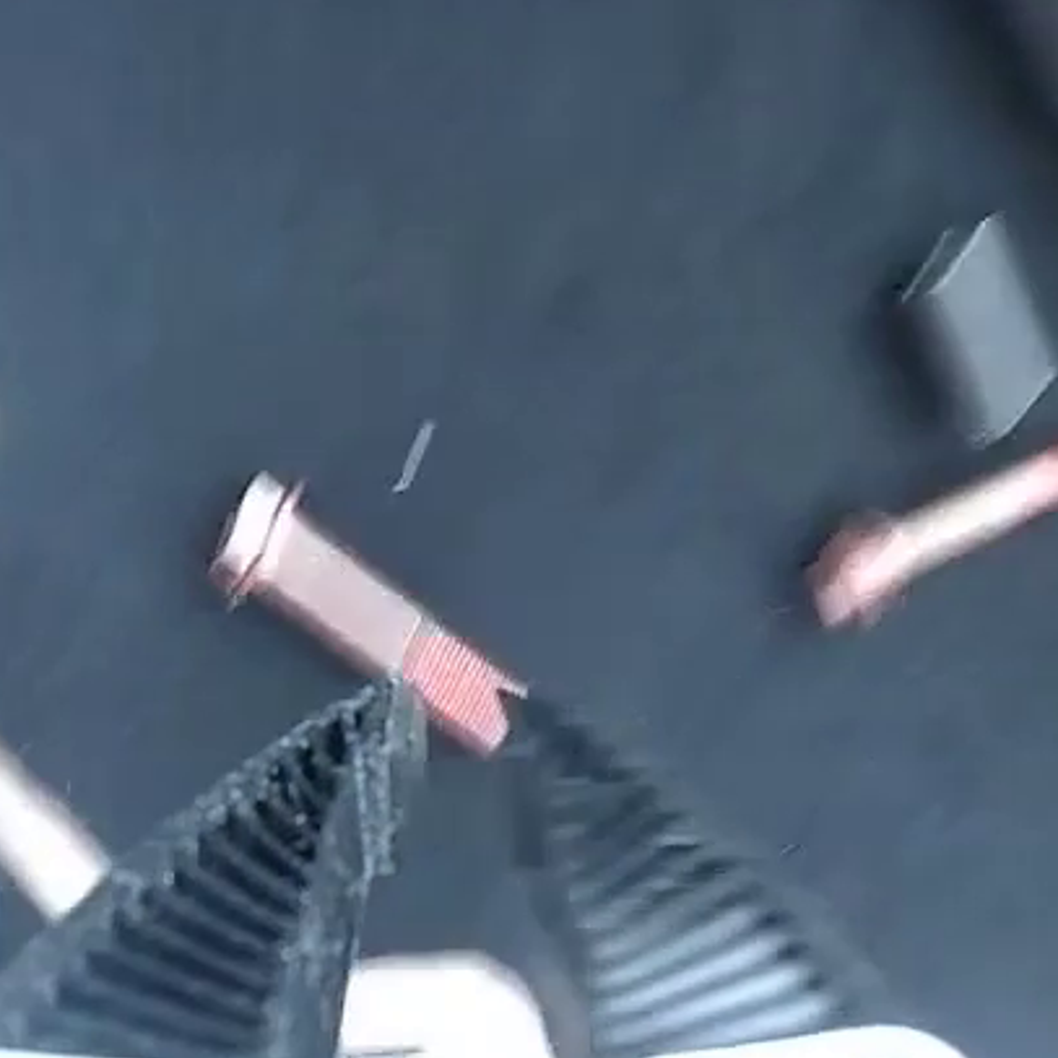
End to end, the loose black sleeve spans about 4 cm.
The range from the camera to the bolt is 27 cm.
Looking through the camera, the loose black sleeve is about 25 cm away.
